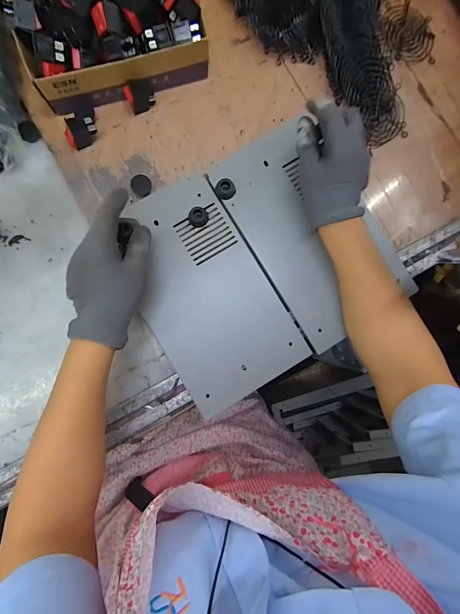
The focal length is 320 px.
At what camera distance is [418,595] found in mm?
174

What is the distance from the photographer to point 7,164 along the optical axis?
1.260ft

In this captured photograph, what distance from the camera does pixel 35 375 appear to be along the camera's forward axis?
401 millimetres

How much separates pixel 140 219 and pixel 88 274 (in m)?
0.118

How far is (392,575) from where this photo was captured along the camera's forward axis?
187 millimetres

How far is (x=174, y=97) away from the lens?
420 millimetres

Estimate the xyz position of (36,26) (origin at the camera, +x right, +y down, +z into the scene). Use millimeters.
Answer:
(-214, -310, 355)

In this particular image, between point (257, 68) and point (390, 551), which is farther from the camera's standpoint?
point (257, 68)

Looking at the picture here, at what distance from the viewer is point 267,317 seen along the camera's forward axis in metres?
0.395

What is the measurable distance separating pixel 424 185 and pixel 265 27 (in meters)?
0.292

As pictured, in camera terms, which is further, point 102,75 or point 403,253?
point 403,253

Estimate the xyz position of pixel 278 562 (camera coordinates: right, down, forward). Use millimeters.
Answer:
(34, 180, 225)

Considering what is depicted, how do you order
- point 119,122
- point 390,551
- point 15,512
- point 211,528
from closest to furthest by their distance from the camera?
point 390,551, point 211,528, point 15,512, point 119,122

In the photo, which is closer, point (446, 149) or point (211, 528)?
point (211, 528)

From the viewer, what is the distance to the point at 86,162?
1.346 ft

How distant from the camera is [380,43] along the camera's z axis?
41.1cm

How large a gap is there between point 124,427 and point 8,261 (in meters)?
0.252

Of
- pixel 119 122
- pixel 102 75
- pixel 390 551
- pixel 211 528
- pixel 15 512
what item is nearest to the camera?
pixel 390 551

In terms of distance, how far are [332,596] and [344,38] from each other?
1.799 ft

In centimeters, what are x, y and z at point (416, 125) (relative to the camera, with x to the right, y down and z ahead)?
(25.1, -24.4, 43.1)

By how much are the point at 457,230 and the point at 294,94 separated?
281 mm

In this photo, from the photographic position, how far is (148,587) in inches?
7.88

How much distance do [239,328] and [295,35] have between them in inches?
15.21
